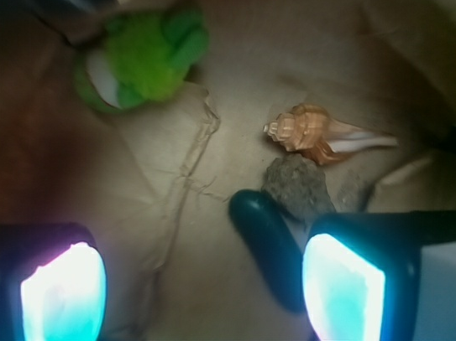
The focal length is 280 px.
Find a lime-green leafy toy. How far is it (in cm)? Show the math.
Position in the image: (149, 51)
Edge pixels: (75, 74), (208, 42)
Size in pixels = sqrt((208 - 75)^2 + (74 - 42)^2) = 137 px
Actual size: about 6.8 cm
Depth = focal length * actual size / size in pixels = 280 * 6.8 / 137 = 13.9 cm
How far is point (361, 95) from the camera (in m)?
0.157
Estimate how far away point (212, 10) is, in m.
0.136
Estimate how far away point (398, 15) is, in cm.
10.9
